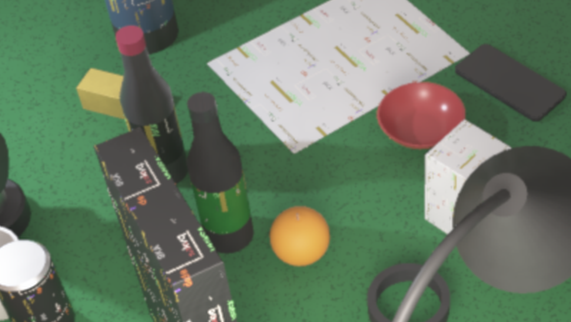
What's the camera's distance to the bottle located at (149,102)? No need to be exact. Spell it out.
one hundred thirty-two centimetres

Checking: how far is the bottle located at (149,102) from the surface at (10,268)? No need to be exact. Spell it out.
twenty-five centimetres

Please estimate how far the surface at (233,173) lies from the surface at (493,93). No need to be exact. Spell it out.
forty-one centimetres

